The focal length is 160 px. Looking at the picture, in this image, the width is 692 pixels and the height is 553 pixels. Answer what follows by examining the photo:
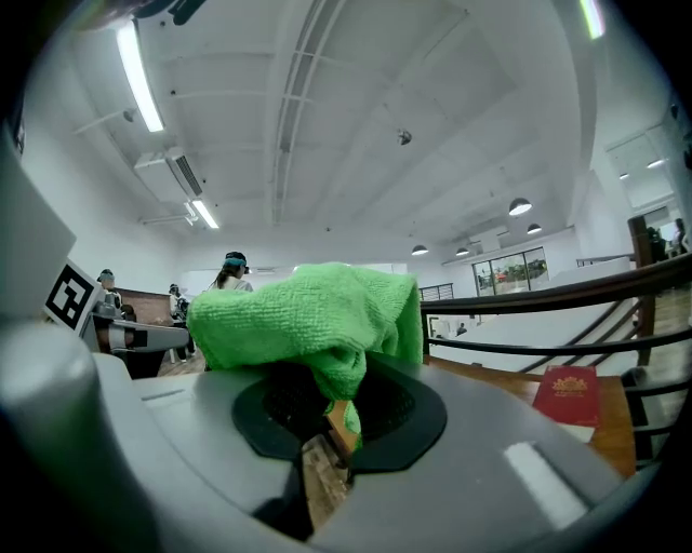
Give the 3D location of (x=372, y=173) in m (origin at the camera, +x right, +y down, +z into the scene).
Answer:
(0.511, -1.963, 3.033)

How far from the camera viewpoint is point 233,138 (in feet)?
5.753

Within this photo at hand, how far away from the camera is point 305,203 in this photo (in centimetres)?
377.5

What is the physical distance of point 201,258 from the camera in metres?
3.679

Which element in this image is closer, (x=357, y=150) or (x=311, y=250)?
(x=357, y=150)

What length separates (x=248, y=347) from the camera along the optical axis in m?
0.067

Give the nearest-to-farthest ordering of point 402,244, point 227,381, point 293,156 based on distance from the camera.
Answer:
point 227,381 → point 293,156 → point 402,244

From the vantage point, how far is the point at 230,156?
6.678 feet

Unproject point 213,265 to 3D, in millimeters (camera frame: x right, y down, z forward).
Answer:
(-3743, -108, 3793)

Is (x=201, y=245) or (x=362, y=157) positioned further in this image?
(x=201, y=245)

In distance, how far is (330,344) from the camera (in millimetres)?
70

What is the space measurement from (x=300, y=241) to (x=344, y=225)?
1.454 meters

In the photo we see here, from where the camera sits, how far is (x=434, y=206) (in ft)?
13.617

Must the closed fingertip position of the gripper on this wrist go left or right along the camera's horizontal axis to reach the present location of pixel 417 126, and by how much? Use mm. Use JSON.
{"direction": "right", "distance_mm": 1142}

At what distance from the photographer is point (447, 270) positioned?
6.075m

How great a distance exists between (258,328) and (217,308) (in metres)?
0.024

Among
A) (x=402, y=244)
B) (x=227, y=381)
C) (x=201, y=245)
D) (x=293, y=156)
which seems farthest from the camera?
(x=402, y=244)

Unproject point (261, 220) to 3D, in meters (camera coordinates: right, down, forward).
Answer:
(-2.353, -1.315, 4.034)

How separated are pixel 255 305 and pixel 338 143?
10.157ft

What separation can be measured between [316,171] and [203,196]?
2529 mm

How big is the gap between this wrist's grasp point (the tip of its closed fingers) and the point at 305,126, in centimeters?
290.8

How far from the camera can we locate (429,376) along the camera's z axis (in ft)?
0.211

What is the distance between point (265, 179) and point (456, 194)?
451.2cm

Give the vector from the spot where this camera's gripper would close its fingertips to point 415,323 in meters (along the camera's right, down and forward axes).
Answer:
(0.056, -0.014, 0.003)

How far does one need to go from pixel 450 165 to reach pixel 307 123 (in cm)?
285.4

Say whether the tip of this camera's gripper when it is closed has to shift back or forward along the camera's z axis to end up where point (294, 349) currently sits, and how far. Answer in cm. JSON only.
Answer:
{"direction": "back", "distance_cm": 3.8}
